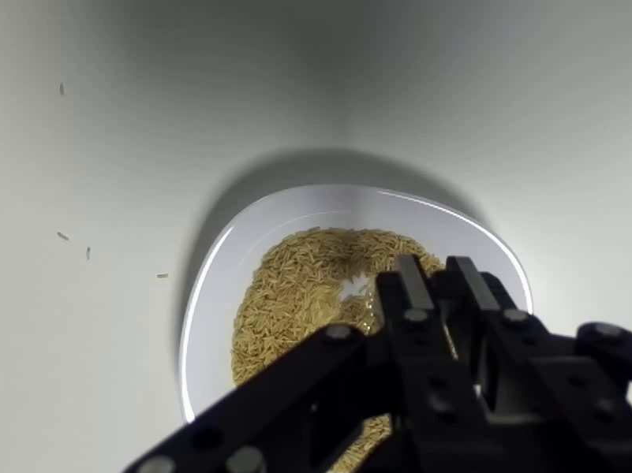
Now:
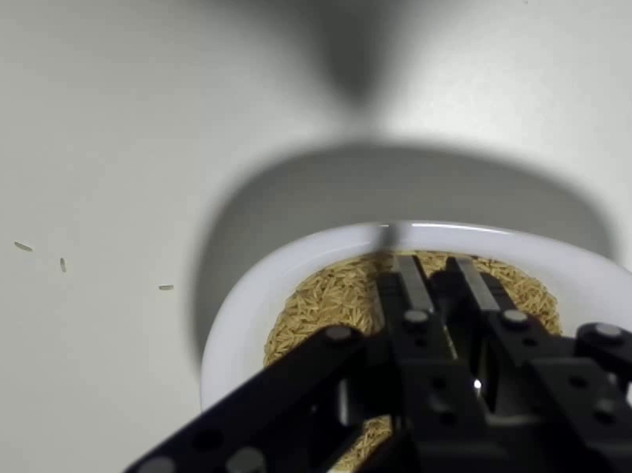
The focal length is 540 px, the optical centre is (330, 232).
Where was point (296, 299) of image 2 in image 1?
[261, 272]
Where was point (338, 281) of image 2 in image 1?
[292, 255]
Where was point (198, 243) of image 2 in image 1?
[193, 233]
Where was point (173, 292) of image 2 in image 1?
[168, 279]
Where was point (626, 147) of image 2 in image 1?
[484, 162]
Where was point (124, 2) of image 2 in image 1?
[170, 60]
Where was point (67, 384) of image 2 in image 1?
[62, 376]
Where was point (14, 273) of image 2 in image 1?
[49, 256]
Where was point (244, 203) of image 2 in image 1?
[229, 199]
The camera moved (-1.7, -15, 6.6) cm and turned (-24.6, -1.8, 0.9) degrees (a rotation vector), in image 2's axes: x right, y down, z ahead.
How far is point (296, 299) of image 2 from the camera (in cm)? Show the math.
In image 1: (261, 272)
Lens distortion: small
Corrected for the turn = (261, 272) rotated by (24.6, 1.8, -0.9) degrees = (273, 33)
Shift in y = 33 − 299 = -266 px
Pixels from centre = 33 − 232 = -199 px
Depth = (focal length × move down − pixels from centre × move ahead) ÷ shift = (540 × (-15) − (-199) × 6.6) ÷ (-266) = (-8100 − (-1313.4)) ÷ (-266) = -6786.6 ÷ (-266) = 25.5 cm
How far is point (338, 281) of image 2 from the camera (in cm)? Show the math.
In image 1: (292, 255)
Lens distortion: small
Corrected for the turn = (292, 255) rotated by (24.6, 1.8, -0.9) degrees = (305, 13)
Shift in y = 13 − 281 = -268 px
Pixels from centre = 13 − 232 = -219 px
Depth = (focal length × move down − pixels from centre × move ahead) ÷ shift = (540 × (-15) − (-219) × 6.6) ÷ (-268) = (-8100 − (-1445.4)) ÷ (-268) = -6654.6 ÷ (-268) = 24.8 cm
